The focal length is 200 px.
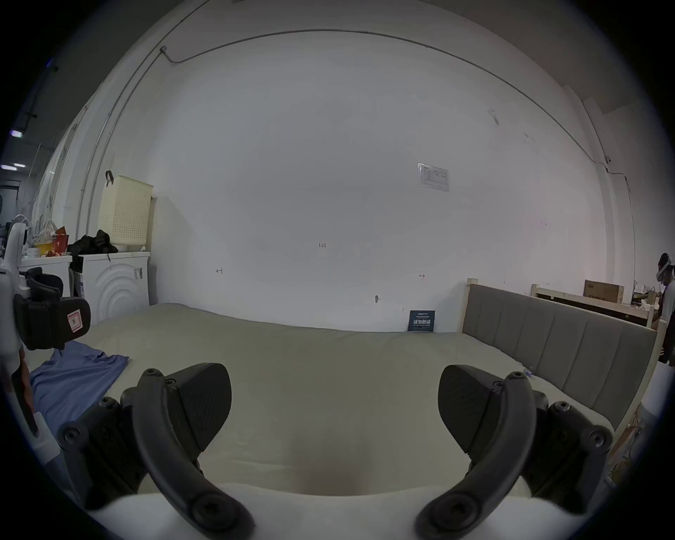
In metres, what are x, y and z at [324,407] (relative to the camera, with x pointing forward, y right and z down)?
(0.450, -0.035, 0.365)

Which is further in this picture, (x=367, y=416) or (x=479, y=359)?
(x=479, y=359)

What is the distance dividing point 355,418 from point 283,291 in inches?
33.17

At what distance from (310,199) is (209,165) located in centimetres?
79.6

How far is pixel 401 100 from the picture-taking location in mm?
1055

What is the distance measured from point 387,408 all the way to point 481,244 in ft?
4.03

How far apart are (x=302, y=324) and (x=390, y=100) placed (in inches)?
64.74

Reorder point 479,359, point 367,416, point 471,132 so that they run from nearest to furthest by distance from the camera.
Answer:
1. point 367,416
2. point 479,359
3. point 471,132

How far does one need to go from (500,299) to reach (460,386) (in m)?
1.05

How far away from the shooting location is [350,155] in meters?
1.09

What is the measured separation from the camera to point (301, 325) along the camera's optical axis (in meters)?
1.15

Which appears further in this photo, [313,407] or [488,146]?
[488,146]

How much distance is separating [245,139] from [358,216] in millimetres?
942

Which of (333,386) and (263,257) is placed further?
(263,257)

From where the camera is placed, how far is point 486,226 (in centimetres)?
113.3

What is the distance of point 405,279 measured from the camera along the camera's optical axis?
3.759 ft

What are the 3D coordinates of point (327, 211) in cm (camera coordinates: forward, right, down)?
(111.3, -6.0, -33.7)

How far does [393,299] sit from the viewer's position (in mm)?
1151

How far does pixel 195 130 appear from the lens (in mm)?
1046

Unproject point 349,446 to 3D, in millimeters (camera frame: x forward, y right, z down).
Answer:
(321, 25, 380)

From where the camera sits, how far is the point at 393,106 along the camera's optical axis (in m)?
1.06

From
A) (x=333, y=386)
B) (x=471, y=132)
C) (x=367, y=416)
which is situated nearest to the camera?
(x=367, y=416)

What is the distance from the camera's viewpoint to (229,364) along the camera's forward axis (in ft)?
1.93
